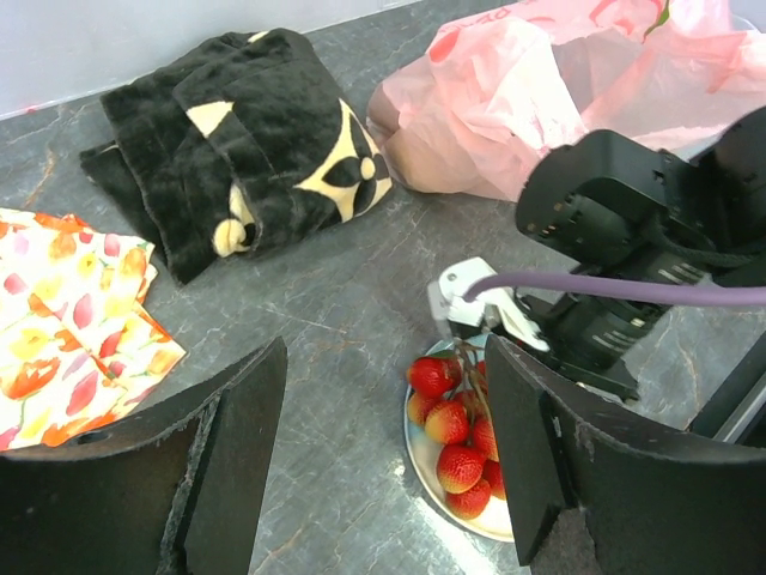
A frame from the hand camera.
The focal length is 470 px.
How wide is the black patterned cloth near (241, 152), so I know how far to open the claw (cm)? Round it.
Around 26 cm across.
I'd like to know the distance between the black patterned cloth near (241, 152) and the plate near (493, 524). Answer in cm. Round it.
Straight line: 42 cm.
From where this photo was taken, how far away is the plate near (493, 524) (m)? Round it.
It's about 0.43 m away.
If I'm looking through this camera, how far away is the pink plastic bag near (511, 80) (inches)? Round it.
Its depth is about 13 in.
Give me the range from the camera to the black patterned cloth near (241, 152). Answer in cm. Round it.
It's roughly 46 cm from the lens.
